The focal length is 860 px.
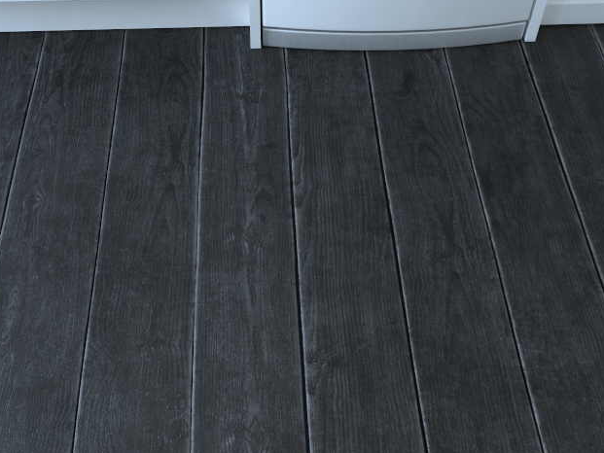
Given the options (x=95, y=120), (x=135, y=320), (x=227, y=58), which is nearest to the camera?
(x=135, y=320)

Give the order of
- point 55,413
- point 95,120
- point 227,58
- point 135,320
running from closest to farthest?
1. point 55,413
2. point 135,320
3. point 95,120
4. point 227,58

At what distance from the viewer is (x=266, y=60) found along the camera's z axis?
70.6 inches

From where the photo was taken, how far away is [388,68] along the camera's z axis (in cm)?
179

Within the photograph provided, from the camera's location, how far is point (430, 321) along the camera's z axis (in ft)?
4.75

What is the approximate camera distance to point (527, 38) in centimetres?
183

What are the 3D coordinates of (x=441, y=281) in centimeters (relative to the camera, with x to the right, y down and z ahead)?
(24, 9, 149)

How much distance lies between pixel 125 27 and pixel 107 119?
27 cm

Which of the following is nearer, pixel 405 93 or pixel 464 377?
pixel 464 377

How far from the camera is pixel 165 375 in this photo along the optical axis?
1.39m

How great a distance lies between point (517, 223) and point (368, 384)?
422 mm

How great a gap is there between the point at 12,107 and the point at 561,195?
3.55 ft

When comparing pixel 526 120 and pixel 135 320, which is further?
pixel 526 120

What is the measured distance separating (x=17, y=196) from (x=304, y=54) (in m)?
0.65

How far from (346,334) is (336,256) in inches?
5.9

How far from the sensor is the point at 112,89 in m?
1.73

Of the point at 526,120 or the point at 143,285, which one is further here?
the point at 526,120

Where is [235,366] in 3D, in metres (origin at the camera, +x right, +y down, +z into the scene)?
(-0.10, 0.22, 1.40)

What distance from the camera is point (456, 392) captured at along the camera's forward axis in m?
1.38

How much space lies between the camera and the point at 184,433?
4.39ft

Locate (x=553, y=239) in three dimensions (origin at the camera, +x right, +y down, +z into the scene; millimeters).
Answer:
(451, 22, 1547)

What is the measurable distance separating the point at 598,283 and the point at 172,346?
727 mm

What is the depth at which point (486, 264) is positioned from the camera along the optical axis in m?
1.51
